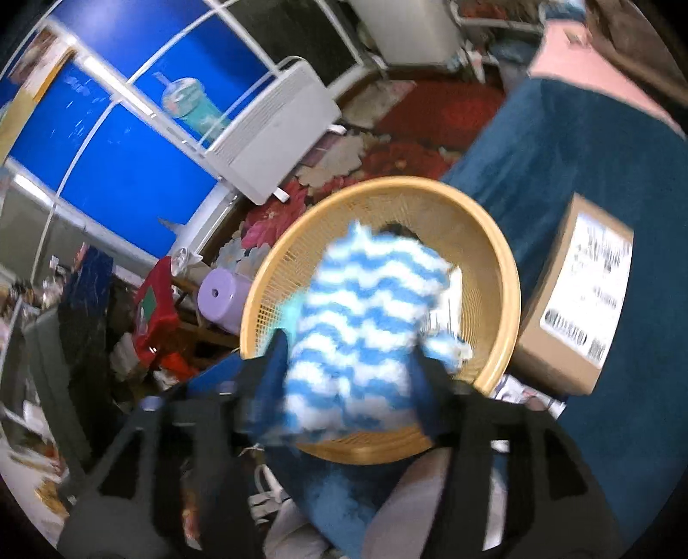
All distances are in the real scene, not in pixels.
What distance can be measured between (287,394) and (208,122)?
141.1cm

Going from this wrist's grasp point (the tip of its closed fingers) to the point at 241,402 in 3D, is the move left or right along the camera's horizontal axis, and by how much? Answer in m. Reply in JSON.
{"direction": "left", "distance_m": 0.033}

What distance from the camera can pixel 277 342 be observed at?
0.11 m

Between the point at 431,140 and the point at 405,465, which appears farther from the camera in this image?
the point at 431,140

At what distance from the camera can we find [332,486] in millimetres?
236

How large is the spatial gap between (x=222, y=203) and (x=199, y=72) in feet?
2.61

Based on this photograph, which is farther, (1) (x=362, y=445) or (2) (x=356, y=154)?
(2) (x=356, y=154)

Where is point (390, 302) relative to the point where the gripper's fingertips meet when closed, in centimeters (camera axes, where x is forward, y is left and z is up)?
(-2.7, -1.9, 2.5)

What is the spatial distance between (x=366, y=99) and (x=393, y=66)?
0.31m

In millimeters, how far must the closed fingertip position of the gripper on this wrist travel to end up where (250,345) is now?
167

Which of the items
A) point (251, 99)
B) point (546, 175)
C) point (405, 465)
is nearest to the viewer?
point (405, 465)

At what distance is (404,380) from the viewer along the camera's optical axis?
90mm

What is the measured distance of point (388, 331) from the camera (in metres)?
0.10

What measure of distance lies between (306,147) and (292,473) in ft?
4.74

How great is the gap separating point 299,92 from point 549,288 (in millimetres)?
1399

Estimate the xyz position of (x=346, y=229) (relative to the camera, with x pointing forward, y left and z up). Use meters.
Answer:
(0.316, -0.008, 0.053)

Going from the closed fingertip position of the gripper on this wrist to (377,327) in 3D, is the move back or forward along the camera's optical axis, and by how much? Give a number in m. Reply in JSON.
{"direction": "back", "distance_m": 0.029}

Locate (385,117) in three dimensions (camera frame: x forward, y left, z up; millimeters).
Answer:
(1260, -250, 863)

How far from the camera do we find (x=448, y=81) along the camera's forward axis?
1.15 meters

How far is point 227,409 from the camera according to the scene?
0.07 m

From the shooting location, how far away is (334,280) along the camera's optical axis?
4.50 inches

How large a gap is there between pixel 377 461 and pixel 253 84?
1596mm

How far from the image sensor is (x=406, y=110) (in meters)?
1.21

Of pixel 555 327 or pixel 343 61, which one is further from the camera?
pixel 343 61

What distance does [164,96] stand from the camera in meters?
0.85

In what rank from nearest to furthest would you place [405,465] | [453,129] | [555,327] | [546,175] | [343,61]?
[555,327] < [405,465] < [546,175] < [453,129] < [343,61]

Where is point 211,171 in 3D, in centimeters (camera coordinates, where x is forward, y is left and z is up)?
(125.5, 70.6, 56.1)
